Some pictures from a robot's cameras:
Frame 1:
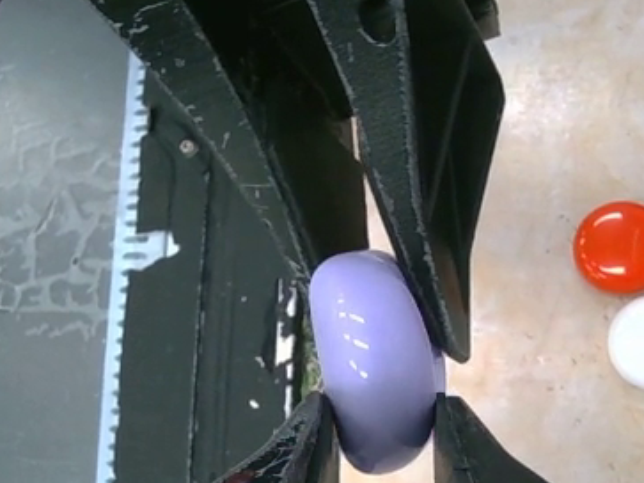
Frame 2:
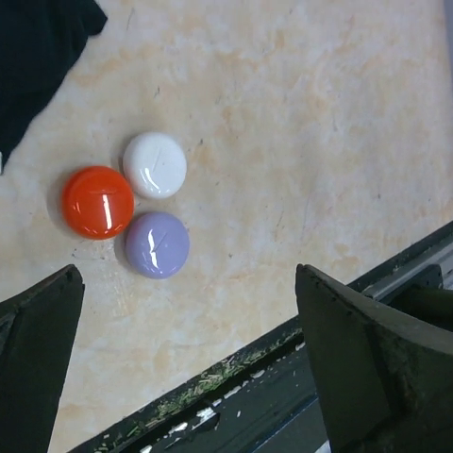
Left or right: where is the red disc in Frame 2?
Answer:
left
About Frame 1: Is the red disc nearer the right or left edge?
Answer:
right
